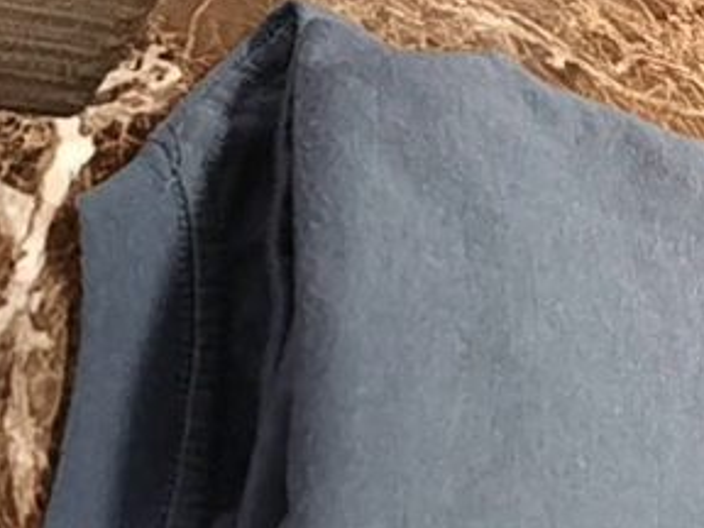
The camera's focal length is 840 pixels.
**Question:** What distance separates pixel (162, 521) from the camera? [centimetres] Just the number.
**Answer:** 12.7

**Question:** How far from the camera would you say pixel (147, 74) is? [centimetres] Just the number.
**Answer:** 16.8

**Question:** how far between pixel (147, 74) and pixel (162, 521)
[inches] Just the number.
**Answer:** 3.6

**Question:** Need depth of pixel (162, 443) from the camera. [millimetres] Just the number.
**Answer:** 134

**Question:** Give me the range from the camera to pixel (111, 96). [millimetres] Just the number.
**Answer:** 164

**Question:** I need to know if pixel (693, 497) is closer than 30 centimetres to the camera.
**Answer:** Yes.

